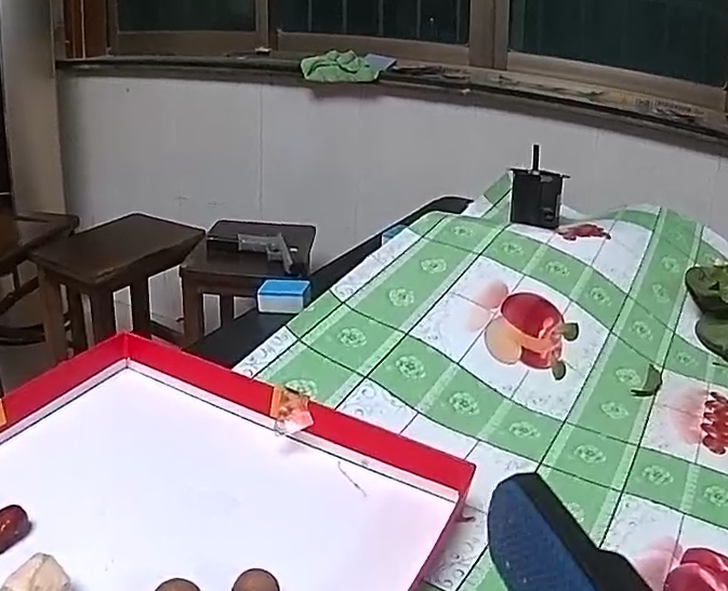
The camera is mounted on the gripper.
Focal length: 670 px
- camera distance: the green fruit-print cloth near (x=698, y=445) less than the black box near (x=535, y=199)?
A: No
B: Yes
- B
- camera distance: the red-rimmed white tray near (x=202, y=478) less than the point at (x=438, y=11)?
A: Yes
B: No
- A
- camera distance: the point at (x=113, y=18) less than the point at (x=712, y=43)?
A: No
B: Yes
- A
- camera distance: the point at (x=340, y=332) less than the point at (x=249, y=250)?
A: No
B: Yes
- B
